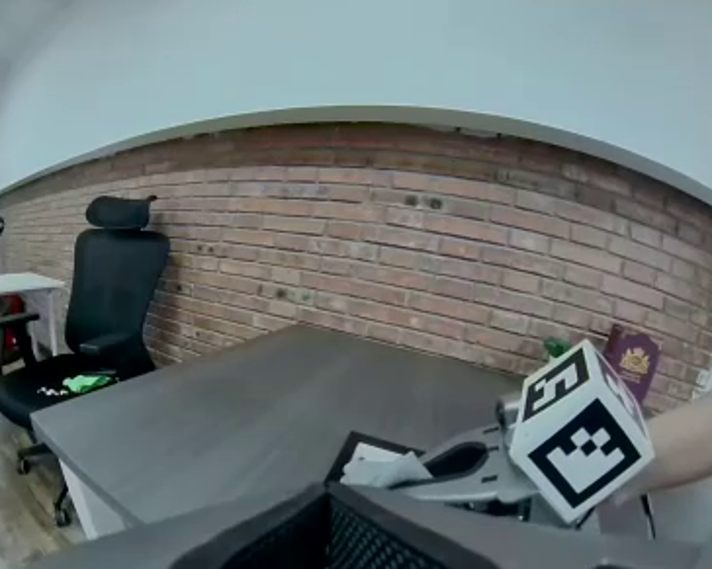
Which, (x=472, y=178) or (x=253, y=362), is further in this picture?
(x=472, y=178)

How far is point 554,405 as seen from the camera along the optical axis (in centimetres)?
15.0

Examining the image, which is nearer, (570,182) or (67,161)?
(570,182)

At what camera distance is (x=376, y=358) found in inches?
29.83

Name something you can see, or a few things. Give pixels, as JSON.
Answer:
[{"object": "cloth", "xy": [378, 466]}]

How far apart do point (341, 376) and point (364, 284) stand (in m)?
0.41

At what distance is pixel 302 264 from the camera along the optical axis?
1.00m

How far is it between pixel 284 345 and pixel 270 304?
1.115 ft

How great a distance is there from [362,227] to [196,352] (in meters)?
0.88

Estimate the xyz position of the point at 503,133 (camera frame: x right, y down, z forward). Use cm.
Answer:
(43.9, -45.4, 82.5)

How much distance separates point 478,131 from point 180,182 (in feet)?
3.78

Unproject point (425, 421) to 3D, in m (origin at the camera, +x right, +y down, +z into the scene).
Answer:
(0.121, 0.226, 0.459)

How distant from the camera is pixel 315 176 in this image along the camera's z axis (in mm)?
985

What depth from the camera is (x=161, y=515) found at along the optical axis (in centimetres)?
17.2

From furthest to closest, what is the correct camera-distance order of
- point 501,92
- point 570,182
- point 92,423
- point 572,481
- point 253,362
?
point 570,182 → point 501,92 → point 253,362 → point 92,423 → point 572,481

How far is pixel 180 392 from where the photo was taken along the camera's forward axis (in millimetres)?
397

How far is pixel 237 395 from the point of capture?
16.76 inches

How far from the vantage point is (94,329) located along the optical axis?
3.184 feet
